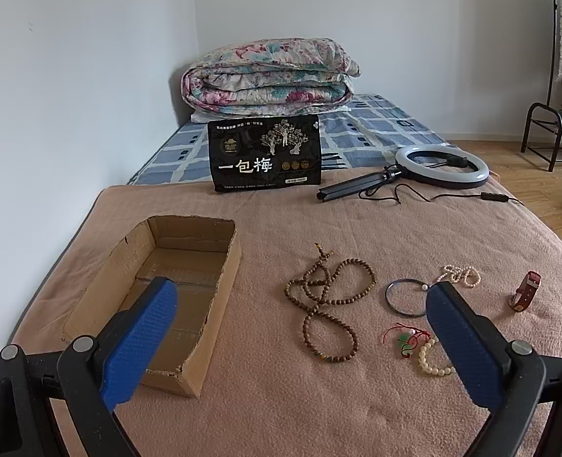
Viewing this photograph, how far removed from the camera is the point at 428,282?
0.389m

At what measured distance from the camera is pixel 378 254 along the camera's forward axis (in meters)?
0.451

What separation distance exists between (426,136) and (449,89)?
1.005 metres

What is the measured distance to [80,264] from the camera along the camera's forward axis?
457mm

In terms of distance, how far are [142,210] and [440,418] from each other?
62.5 cm

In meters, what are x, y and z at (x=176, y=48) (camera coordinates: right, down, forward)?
(-0.476, -0.773, 1.102)

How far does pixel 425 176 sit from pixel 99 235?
707 millimetres

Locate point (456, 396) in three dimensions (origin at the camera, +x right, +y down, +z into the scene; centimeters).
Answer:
(18.1, 18.6, 24.6)

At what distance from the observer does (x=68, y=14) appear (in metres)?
0.406

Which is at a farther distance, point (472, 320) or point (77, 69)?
point (77, 69)

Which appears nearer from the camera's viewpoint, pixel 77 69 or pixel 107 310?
pixel 107 310

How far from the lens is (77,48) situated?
1.561 ft

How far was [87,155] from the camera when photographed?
23.10 inches

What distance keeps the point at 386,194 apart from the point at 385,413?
0.448 m

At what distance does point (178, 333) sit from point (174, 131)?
1.014 m

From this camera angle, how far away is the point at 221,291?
0.350 metres

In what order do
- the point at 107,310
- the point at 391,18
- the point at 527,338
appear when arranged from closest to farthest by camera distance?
the point at 527,338 < the point at 107,310 < the point at 391,18

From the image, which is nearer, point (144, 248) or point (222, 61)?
point (144, 248)

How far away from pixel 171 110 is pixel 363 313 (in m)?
1.097

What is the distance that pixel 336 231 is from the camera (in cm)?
50.9

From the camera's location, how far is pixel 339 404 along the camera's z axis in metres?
0.266

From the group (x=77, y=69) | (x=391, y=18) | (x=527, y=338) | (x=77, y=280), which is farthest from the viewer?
(x=391, y=18)

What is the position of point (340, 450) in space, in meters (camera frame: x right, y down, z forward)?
(0.052, 0.212, 0.225)
